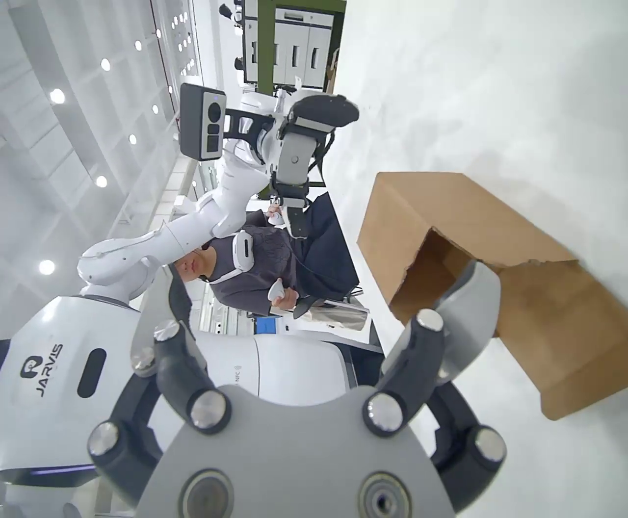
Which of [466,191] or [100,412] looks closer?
[466,191]

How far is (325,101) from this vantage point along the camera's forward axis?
0.19m

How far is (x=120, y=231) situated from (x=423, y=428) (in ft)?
20.89

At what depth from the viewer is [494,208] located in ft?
0.51

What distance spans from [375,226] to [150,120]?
25.755 ft

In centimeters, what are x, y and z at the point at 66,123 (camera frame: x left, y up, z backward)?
(432.5, 224.9, -390.2)

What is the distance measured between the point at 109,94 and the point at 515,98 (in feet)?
23.07

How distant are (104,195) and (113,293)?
5.91 meters

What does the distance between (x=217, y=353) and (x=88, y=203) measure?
5833 millimetres

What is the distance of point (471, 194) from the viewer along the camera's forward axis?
171 mm

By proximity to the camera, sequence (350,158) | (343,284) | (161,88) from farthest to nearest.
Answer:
(161,88)
(343,284)
(350,158)

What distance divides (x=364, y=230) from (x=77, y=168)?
6.12 metres

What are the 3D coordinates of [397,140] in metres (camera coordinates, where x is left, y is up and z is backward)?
(-0.121, 0.141, -0.299)

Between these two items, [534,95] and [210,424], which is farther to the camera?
[534,95]

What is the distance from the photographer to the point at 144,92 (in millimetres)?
5658

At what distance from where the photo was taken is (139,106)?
5.57 m

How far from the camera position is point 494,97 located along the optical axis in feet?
0.54

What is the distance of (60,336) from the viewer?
327 mm

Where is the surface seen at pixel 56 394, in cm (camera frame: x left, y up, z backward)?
(33.7, -20.0, -28.5)

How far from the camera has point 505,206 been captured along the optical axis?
161mm

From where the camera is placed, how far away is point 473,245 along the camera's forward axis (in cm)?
12.3

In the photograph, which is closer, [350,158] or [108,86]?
[350,158]

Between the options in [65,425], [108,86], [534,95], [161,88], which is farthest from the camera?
[161,88]
